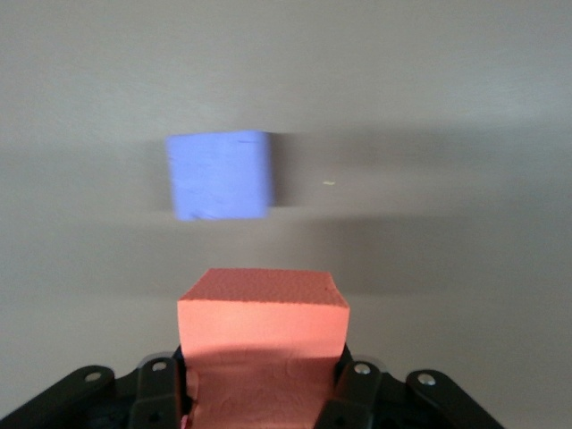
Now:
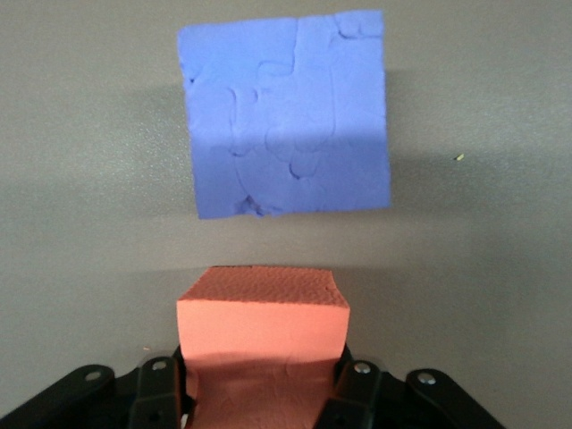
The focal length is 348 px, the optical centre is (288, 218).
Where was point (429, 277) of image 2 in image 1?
[313, 249]
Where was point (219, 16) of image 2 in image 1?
[192, 101]
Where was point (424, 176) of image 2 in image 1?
[308, 192]
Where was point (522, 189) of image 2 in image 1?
[365, 201]
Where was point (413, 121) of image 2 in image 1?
[302, 161]
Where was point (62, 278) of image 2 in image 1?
[107, 243]
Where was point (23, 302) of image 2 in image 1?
[86, 256]
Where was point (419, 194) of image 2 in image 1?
[306, 202]
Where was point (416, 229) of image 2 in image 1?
[305, 221]
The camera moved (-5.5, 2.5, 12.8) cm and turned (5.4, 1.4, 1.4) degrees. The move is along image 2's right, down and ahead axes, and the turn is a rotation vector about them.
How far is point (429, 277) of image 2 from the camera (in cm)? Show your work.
In image 1: (313, 249)
Lens distortion: small
With the camera's turn undone = (313, 249) rotated by (-5.4, -1.4, -1.4) degrees = (306, 282)
Disparity in x = 306 - 429 = -123 px
Pixels from centre = 306 - 288 = 18 px
Depth = (focal length · move right - pixels from centre · move ahead) / disparity = (348 · (-5.5) - 18 · 12.8) / (-123) = (-1914 - 230.4) / (-123) = -2144.4 / (-123) = 17.4 cm
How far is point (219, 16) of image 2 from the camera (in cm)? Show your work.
In image 1: (192, 101)
Lens distortion: small
With the camera's turn undone = (192, 101) rotated by (-5.4, -1.4, -1.4) degrees = (183, 138)
Disparity in y = 138 - 16 = 122 px
Pixels from centre = 138 - 218 = -80 px
Depth = (focal length · move down - pixels from centre · move ahead) / disparity = (348 · 2.5 - (-80) · 12.8) / 122 = (870 - (-1024)) / 122 = 1894 / 122 = 15.5 cm
